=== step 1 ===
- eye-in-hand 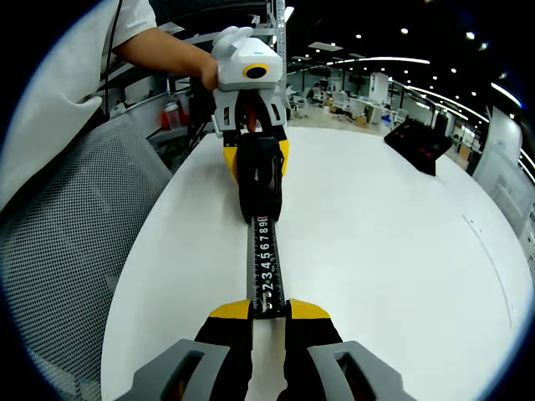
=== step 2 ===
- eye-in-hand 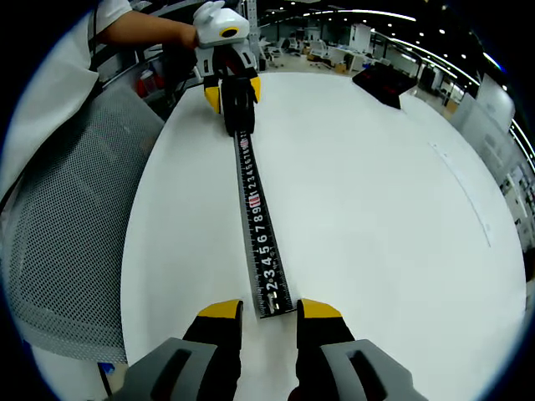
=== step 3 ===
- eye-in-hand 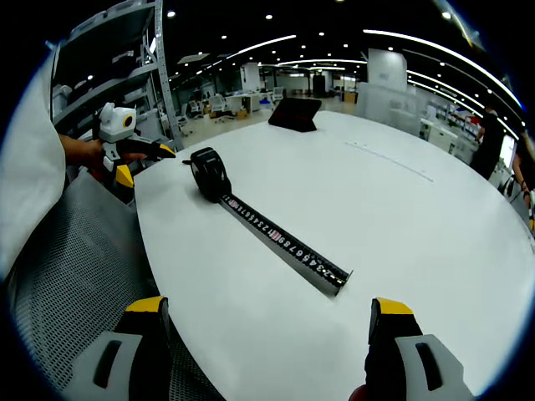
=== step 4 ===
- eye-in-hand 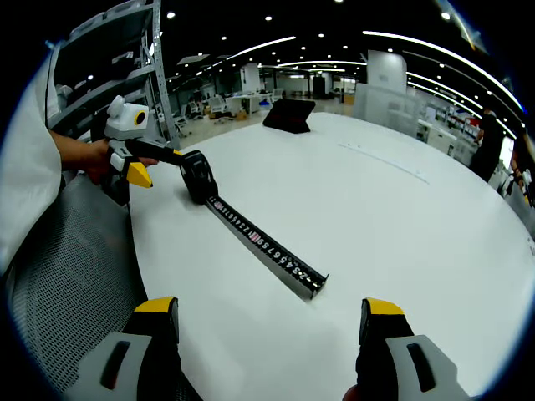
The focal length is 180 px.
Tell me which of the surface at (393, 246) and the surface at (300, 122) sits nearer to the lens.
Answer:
surface at (393, 246)
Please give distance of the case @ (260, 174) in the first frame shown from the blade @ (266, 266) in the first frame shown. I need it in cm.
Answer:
8.8
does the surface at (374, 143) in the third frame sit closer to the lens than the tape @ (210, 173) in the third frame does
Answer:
Nope
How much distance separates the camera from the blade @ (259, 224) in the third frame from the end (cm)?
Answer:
15.4
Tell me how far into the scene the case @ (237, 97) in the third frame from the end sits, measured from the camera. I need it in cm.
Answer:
20.7
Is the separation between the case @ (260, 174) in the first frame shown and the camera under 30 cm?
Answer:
Yep
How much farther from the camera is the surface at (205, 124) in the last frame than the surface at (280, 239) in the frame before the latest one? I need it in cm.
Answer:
369.8
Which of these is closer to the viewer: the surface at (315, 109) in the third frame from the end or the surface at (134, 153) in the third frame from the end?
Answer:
surface at (134, 153) in the third frame from the end
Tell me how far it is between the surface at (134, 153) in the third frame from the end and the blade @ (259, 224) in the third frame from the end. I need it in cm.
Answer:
26.6
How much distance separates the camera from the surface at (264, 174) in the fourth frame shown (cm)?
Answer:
35.0
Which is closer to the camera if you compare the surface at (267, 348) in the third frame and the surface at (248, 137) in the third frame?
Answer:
surface at (267, 348) in the third frame
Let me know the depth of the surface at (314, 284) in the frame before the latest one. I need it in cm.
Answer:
17.3
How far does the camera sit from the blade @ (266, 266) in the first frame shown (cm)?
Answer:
13.7
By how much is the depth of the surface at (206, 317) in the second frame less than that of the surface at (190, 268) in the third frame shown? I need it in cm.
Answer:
12.3
